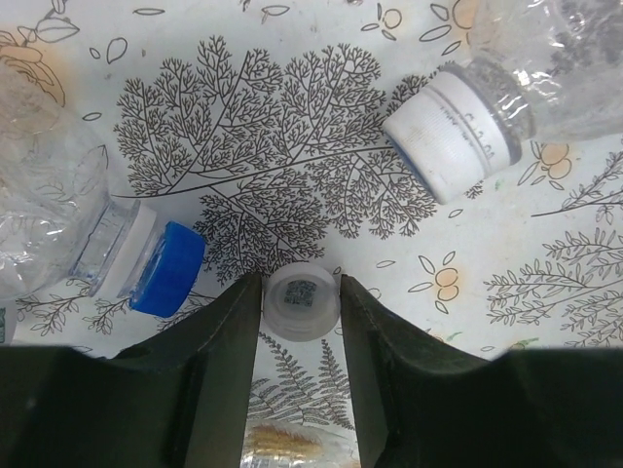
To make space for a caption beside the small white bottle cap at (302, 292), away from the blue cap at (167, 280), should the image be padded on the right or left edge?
Right
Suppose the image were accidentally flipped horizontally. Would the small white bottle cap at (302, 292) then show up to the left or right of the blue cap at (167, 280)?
Left
